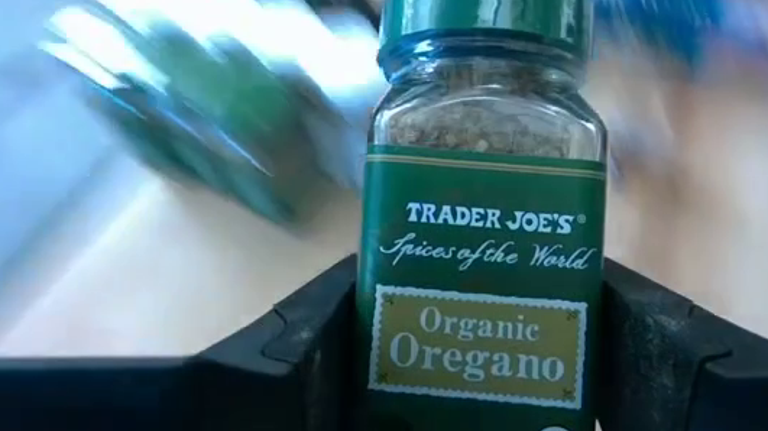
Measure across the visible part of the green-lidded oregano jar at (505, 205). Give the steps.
True size ≈ 4.1 cm
Endpoints: (363, 199), (603, 210)
Size in the image = √((603 − 363)² + (210 − 199)²) = 240 px
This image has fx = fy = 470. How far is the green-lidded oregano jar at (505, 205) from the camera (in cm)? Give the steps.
Depth = focal length × true size / size in the image = 470 × 4.1 / 240 = 8.0 cm
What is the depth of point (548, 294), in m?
0.075
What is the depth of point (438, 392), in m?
0.073
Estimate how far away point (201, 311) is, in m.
0.280
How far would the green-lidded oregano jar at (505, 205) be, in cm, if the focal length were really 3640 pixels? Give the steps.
Depth = focal length × true size / size in the image = 3640 × 4.1 / 240 = 62.2 cm
